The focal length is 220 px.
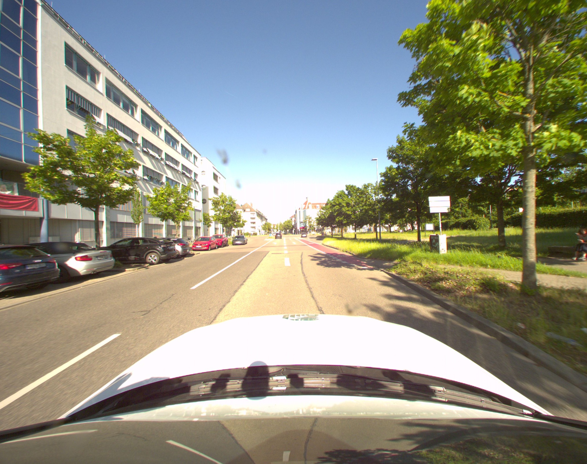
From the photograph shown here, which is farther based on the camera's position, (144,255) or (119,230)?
(119,230)

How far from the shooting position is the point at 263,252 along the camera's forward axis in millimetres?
17340

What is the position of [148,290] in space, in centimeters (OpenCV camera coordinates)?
(-432, 170, 637)

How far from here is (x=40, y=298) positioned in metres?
5.81

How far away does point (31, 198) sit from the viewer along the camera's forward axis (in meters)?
15.2

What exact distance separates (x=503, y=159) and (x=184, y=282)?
9.37 meters

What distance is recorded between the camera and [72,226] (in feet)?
60.9

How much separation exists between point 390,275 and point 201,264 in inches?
358

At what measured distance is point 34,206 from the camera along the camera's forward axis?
15.4m

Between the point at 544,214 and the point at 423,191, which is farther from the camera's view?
the point at 544,214

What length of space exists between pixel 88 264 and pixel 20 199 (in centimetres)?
1309

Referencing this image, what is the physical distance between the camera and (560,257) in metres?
9.00

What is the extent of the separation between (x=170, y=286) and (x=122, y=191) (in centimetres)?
674

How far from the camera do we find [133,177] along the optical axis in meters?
11.0

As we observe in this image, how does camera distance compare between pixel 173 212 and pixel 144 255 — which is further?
pixel 173 212

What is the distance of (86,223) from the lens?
19608 millimetres

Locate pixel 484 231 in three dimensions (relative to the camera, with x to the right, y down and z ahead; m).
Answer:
(20.88, 0.06, 24.59)

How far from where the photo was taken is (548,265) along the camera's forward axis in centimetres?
670

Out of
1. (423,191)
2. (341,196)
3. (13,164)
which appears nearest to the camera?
(423,191)

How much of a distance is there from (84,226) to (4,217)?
4.40 metres

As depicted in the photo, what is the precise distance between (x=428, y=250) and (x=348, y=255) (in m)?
4.65

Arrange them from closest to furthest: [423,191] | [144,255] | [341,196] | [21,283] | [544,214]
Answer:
1. [21,283]
2. [144,255]
3. [423,191]
4. [544,214]
5. [341,196]

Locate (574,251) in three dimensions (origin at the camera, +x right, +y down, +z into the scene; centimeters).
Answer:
(1102, 81, 873)
